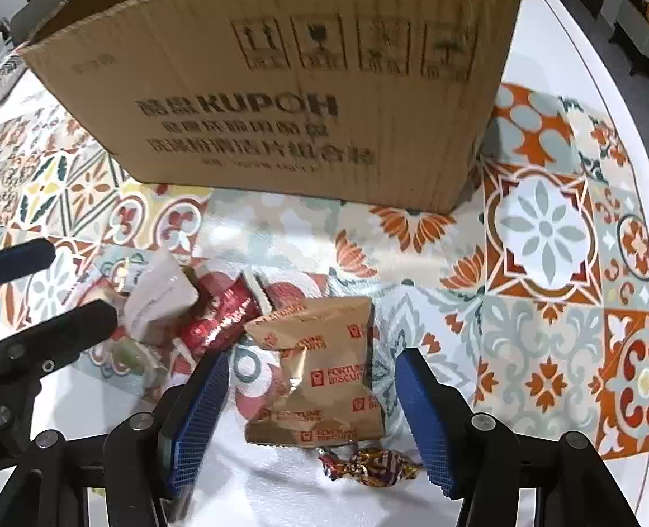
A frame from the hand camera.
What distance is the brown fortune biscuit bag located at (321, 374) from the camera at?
5.5 in
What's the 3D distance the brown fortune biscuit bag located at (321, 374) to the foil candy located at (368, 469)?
2.2 in
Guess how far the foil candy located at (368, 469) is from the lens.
5.6 in
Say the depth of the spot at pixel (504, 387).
6.4 in
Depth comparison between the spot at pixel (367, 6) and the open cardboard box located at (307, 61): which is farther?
the open cardboard box located at (307, 61)
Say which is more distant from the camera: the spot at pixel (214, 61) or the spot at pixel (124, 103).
the spot at pixel (124, 103)
